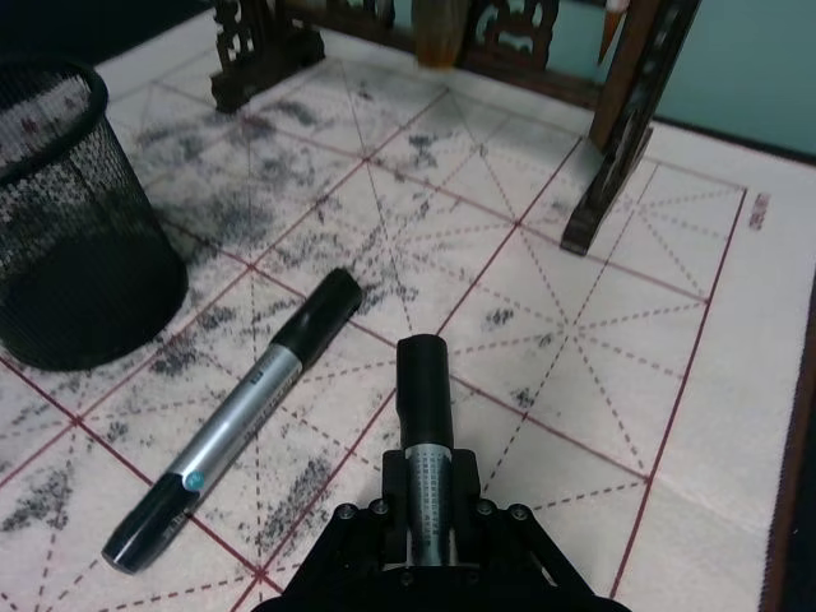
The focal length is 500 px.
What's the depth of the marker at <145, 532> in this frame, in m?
0.162 metres

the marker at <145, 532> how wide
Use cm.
1.6 centimetres

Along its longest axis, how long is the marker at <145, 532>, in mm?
135 millimetres

